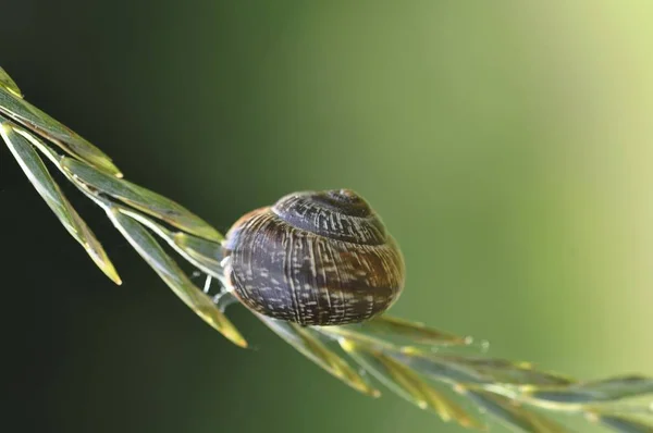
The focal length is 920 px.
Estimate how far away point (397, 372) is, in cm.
10.6
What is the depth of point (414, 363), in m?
0.105
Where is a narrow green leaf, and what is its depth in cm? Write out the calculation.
Location: (142, 199)
Edges: (61, 162), (222, 237)
Size in the image = √((222 − 61)² + (237 − 162)²) = 178 px
True size ≈ 1.7 cm
Distance from the camera = focal length × true size / size in the image = 920 × 1.7 / 178 = 8.8 cm
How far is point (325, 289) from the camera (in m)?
0.097
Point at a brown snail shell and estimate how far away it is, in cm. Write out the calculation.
Location: (313, 259)
Edges: (224, 252), (403, 266)
Size in the image = √((403 − 224)² + (266 − 252)²) = 180 px
True size ≈ 1.9 cm
Distance from the camera = focal length × true size / size in the image = 920 × 1.9 / 180 = 9.7 cm
